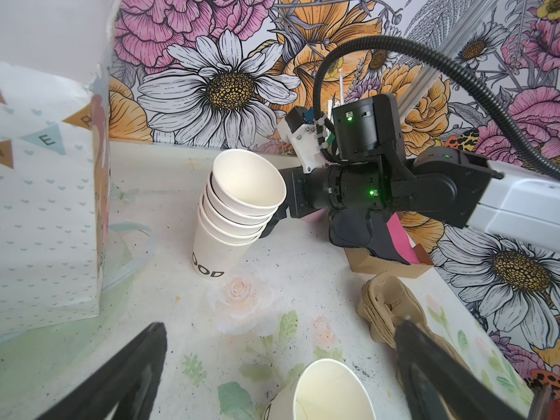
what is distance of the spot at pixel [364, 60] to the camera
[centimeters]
From the lens, the spot at pixel [364, 60] is about 59.5 centimeters away.

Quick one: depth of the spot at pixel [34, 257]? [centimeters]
From the viewpoint of this photo, the spot at pixel [34, 257] is 18.0 centimeters away.

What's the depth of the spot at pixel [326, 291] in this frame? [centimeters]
The z-distance from the camera to the spot at pixel [326, 291] is 44.2 centimeters.

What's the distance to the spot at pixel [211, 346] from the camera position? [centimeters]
The estimated depth of the spot at pixel [211, 346] from the camera is 30.8 centimeters.

